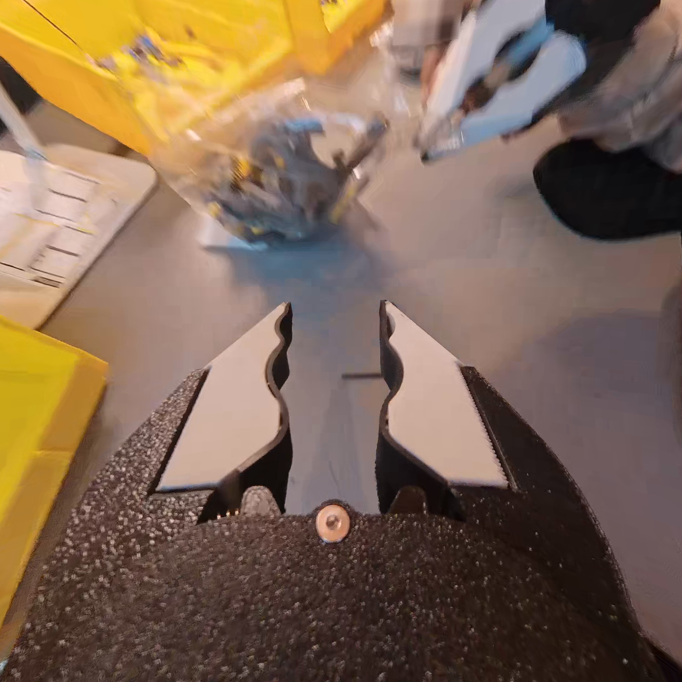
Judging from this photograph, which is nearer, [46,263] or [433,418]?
[433,418]

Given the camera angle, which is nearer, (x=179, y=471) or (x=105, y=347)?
(x=179, y=471)

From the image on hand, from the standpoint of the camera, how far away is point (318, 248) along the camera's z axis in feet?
0.93

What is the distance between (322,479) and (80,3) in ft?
2.07

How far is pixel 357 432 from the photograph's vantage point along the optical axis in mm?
220

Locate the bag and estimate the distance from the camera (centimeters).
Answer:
(279, 176), 18.2 centimeters

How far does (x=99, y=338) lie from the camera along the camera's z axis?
25.7 centimetres

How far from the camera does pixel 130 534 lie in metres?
0.06

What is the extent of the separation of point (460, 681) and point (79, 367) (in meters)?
0.25

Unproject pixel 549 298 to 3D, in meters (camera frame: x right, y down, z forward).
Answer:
(0.180, -0.037, 0.254)

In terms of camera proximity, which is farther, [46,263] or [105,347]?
[46,263]

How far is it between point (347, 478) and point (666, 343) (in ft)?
0.90

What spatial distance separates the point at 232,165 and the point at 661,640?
376mm

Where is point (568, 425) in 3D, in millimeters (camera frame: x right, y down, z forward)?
(166, 61, 216)

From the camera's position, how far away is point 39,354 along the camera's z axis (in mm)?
197

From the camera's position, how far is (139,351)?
0.823 ft

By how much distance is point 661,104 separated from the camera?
0.23 metres

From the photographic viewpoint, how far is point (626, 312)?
24.6 centimetres
